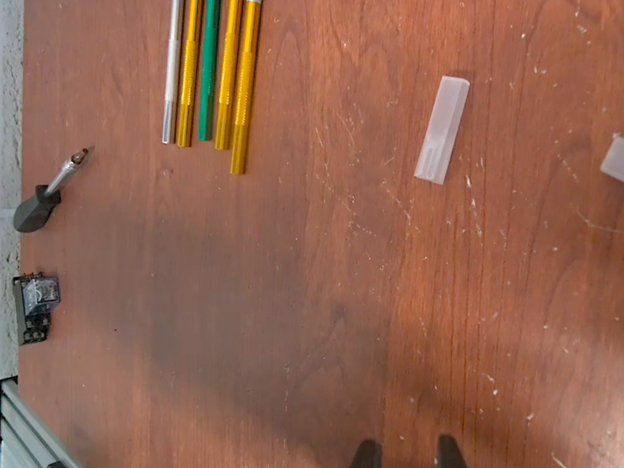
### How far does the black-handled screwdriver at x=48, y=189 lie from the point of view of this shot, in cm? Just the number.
50.1

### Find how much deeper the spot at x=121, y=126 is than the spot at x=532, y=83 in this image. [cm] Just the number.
25.8

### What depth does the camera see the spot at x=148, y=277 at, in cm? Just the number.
37.4

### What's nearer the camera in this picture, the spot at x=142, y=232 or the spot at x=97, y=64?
spot at x=142, y=232

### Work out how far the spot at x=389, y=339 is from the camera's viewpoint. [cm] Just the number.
20.0

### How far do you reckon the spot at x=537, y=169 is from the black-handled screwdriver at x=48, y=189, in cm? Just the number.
48.7

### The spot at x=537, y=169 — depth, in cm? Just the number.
14.5

